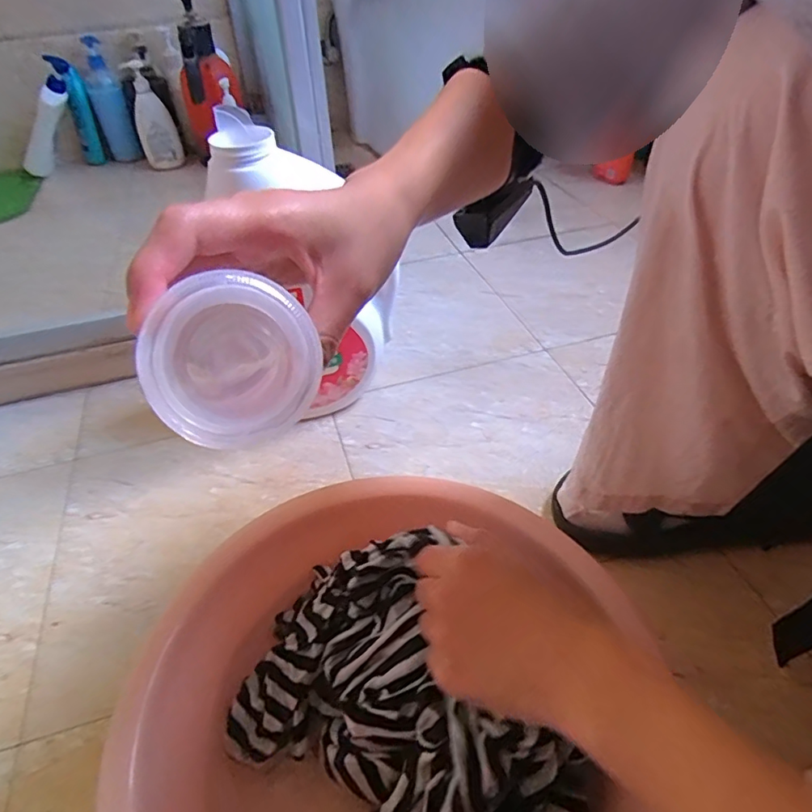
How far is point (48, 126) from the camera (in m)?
1.23
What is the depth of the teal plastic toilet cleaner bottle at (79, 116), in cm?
127.1
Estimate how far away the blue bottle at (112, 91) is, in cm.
129.3
